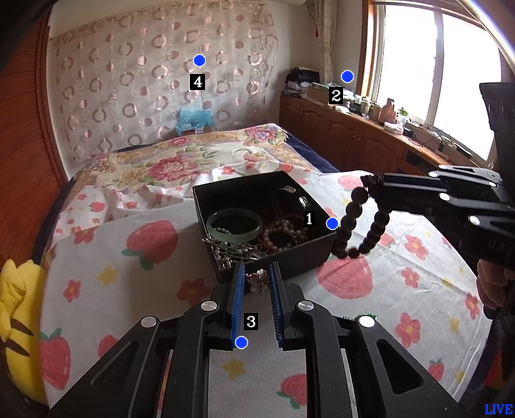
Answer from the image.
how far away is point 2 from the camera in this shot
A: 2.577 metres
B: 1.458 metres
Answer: B: 1.458 metres
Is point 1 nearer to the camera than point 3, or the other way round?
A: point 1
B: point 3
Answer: B: point 3
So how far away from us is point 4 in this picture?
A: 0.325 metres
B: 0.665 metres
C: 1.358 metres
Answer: C: 1.358 metres
